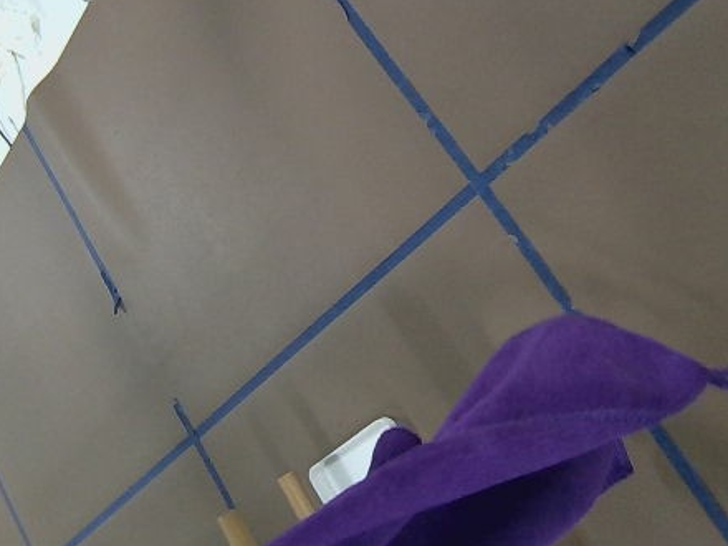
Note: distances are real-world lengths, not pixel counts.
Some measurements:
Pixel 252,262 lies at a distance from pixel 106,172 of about 21.3 cm.
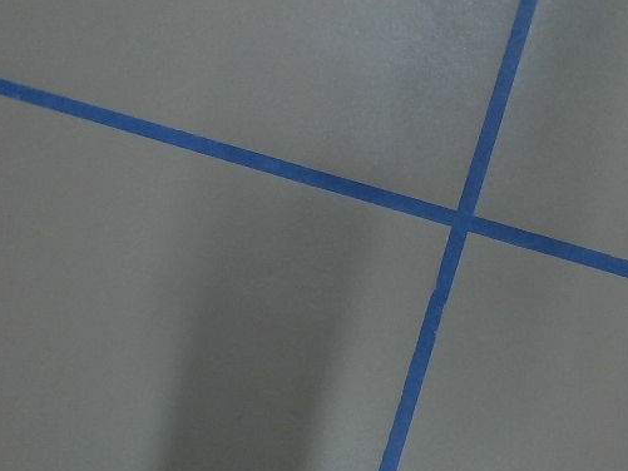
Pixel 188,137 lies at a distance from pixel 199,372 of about 14.6 cm.
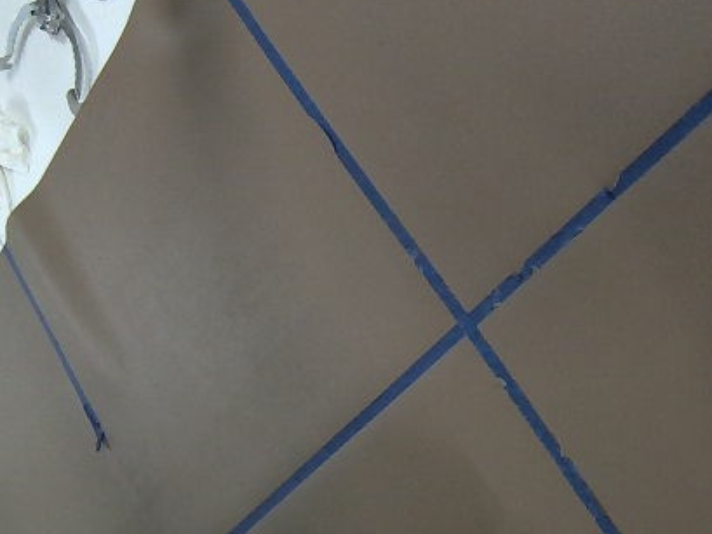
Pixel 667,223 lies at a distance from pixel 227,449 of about 41.6 cm.
